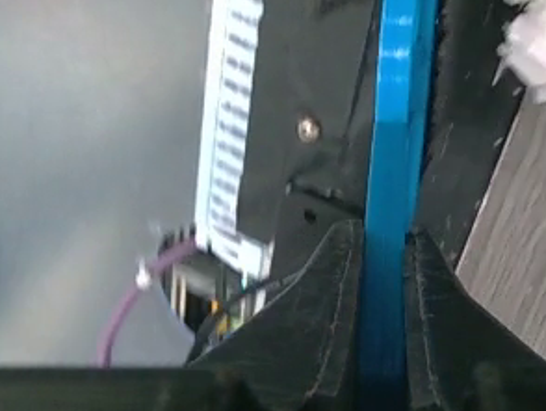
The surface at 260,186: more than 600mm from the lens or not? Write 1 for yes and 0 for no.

0

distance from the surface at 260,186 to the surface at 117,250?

128mm

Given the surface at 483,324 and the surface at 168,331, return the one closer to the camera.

the surface at 483,324

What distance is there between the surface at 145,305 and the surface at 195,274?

60mm

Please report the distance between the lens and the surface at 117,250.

435mm

